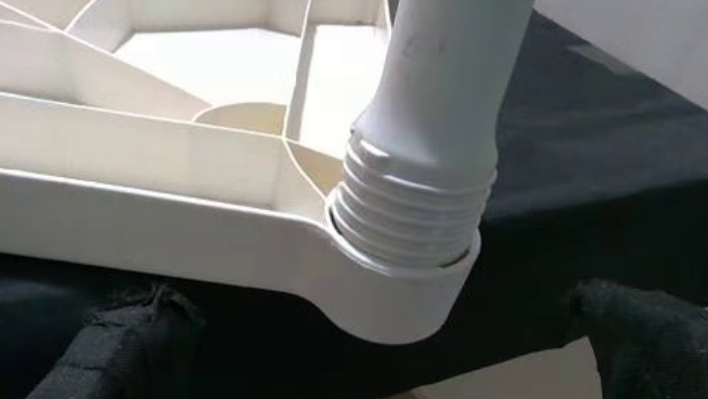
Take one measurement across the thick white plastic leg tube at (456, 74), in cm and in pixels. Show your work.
Physical span ~ 3.4 cm
Edge pixels: (389, 55), (504, 89)
Apparent span = sqrt((504 - 389)**2 + (89 - 55)**2) = 120 px
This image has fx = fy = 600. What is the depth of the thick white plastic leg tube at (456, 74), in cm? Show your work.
Depth = focal length * physical span / apparent span = 600 * 3.4 / 120 = 17.0 cm
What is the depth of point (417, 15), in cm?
15.9
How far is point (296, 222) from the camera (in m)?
0.177
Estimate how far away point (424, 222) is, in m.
0.178
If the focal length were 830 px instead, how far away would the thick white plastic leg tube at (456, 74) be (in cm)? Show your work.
Depth = focal length * physical span / apparent span = 830 * 3.4 / 120 = 23.5 cm
